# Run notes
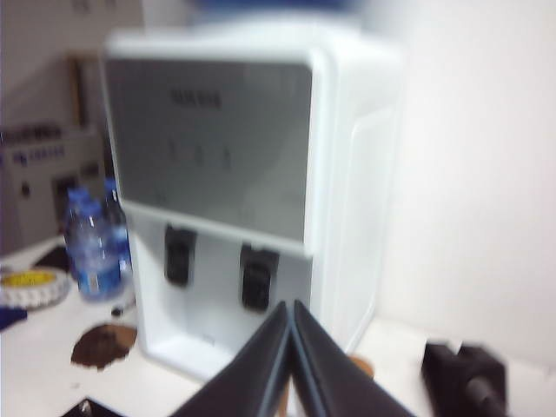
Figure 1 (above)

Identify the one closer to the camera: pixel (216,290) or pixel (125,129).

pixel (125,129)

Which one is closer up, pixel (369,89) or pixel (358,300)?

pixel (369,89)

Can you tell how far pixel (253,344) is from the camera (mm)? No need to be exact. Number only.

82

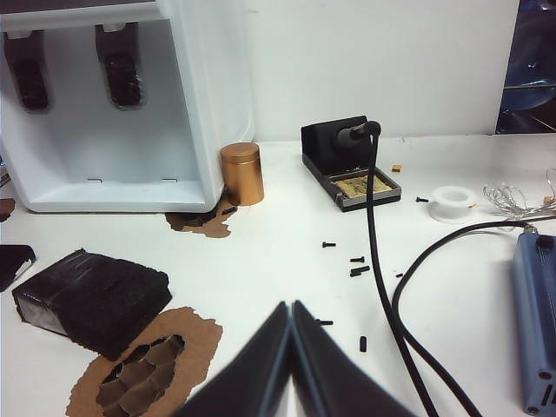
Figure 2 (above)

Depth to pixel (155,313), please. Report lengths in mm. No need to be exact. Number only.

317

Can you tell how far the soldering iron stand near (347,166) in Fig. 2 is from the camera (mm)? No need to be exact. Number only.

514

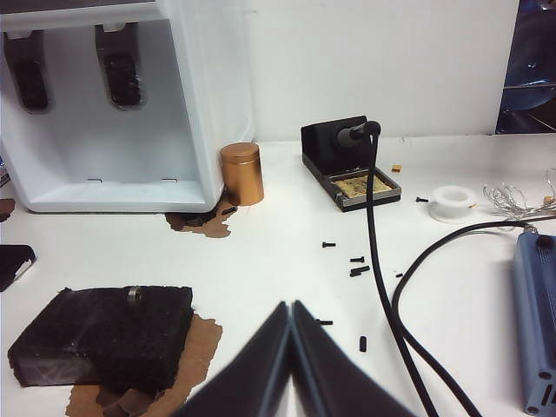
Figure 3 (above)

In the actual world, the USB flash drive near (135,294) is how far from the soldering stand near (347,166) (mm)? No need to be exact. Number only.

317

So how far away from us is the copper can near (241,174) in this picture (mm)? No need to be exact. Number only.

458

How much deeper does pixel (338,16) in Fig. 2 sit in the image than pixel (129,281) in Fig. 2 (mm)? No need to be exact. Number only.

278

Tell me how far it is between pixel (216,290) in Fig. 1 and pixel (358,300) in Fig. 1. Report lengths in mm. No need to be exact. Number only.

188

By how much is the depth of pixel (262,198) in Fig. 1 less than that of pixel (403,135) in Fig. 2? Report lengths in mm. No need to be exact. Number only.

309

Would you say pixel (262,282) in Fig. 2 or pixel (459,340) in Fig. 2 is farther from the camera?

pixel (262,282) in Fig. 2

